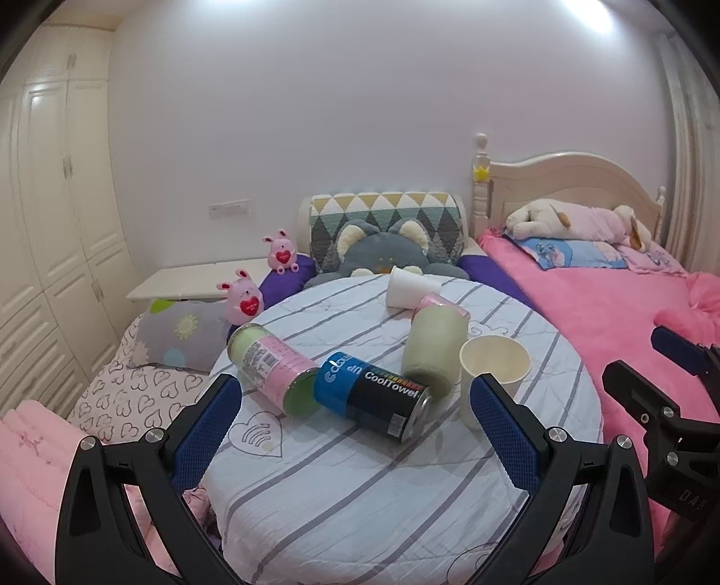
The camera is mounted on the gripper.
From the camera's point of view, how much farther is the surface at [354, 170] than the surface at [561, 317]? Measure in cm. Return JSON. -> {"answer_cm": 55.0}
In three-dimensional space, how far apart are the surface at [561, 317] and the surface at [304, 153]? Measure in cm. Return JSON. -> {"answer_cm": 121.7}
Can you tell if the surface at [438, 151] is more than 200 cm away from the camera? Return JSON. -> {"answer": false}
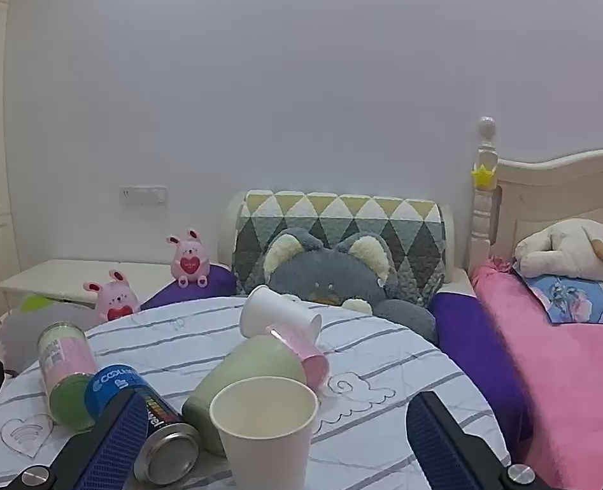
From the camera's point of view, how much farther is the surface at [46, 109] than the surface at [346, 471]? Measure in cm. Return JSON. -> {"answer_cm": 120.5}
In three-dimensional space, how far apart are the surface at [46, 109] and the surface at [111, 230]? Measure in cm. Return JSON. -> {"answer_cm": 69.4}
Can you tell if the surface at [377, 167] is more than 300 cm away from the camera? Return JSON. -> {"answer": false}
